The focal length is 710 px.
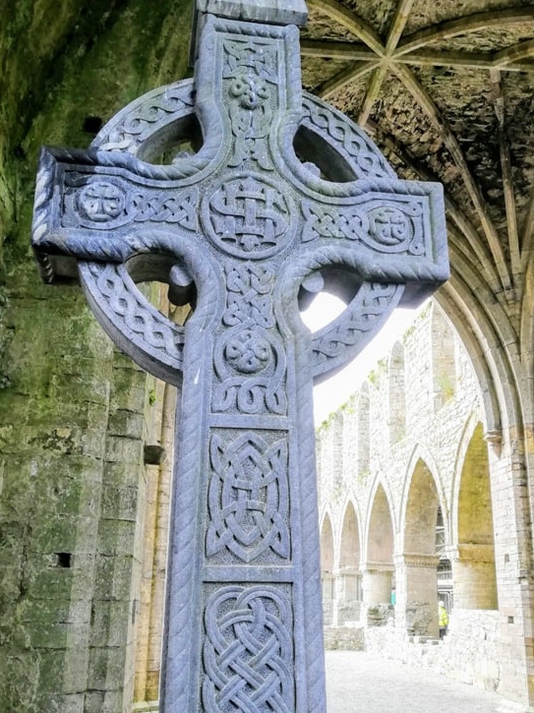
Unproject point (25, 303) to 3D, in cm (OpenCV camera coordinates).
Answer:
(-119, -26, 346)

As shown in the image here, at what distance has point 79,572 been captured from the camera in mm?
3154

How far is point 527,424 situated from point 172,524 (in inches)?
377

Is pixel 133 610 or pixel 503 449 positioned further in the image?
pixel 503 449

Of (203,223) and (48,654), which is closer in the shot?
(203,223)

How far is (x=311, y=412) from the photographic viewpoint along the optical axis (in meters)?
1.69

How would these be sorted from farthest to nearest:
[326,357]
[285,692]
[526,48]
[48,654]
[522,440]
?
[522,440] → [526,48] → [48,654] → [326,357] → [285,692]

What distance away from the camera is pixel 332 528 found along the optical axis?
83.1 ft

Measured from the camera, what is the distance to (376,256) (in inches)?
73.7

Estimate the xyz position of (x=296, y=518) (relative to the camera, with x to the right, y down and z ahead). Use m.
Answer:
(0.06, 0.36, 1.56)

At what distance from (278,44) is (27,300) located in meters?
1.95

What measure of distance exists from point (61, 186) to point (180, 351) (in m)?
0.53

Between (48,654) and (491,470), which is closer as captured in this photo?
(48,654)

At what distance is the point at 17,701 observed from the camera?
2.93 meters

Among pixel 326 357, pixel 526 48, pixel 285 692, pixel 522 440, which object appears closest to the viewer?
pixel 285 692

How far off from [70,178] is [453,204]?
383 inches

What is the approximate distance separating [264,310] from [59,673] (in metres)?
2.12

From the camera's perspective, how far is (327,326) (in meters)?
1.78

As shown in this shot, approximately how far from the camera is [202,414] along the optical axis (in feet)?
5.27

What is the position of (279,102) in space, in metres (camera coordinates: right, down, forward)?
(0.04, -0.71, 2.01)

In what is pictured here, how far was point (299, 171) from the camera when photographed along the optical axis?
1.93 metres

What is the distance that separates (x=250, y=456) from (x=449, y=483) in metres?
13.7

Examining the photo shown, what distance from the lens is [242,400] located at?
165 centimetres
